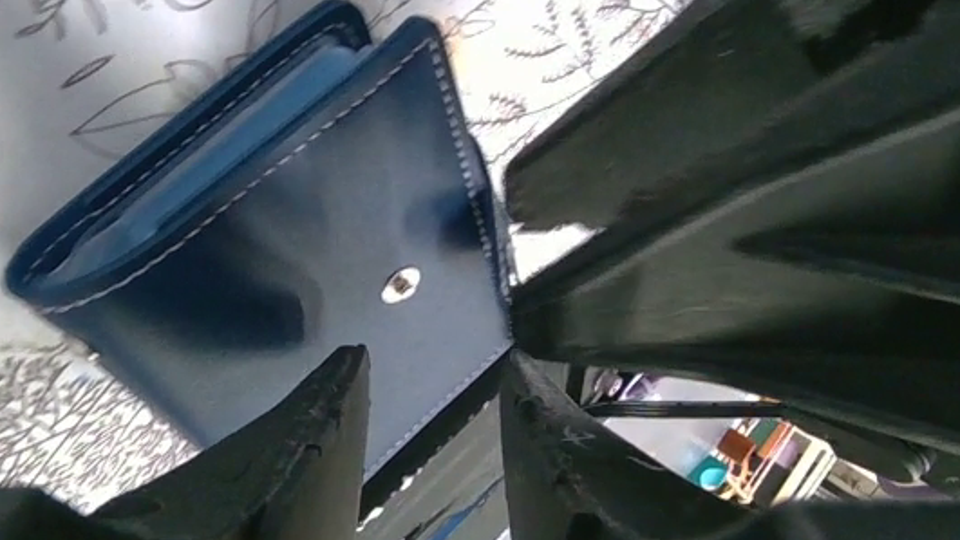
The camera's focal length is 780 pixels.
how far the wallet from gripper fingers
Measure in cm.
3.7 cm
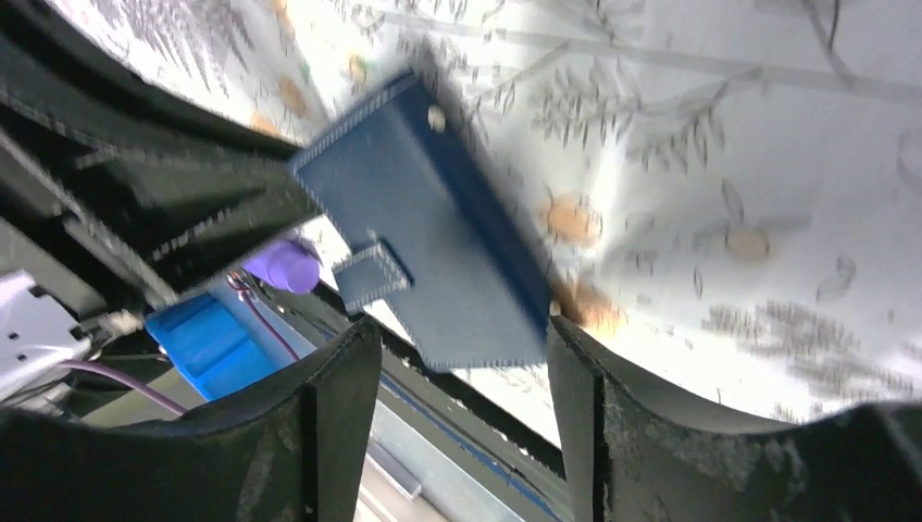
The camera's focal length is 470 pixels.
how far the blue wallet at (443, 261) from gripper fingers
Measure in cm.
2.4 cm
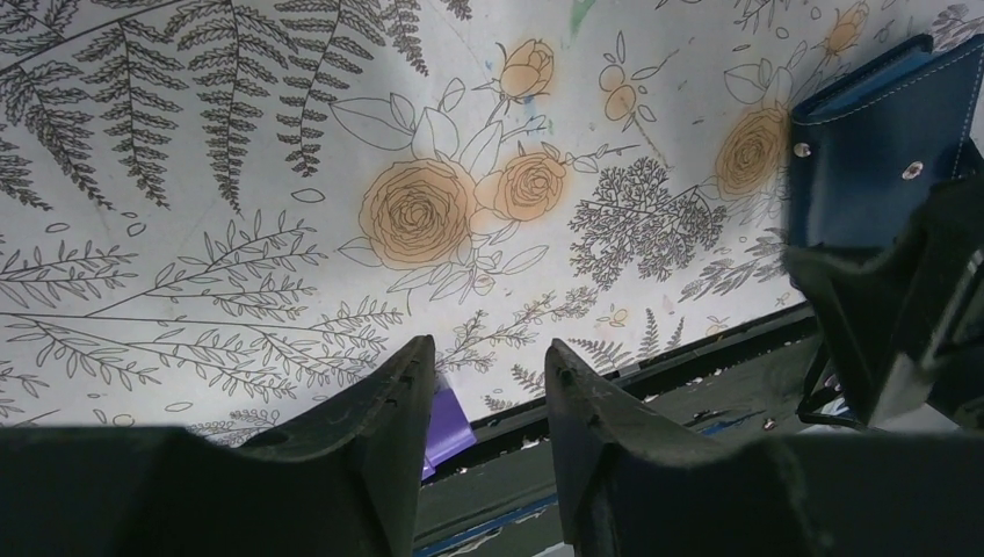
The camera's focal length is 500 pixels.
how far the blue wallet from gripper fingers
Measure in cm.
19.6 cm
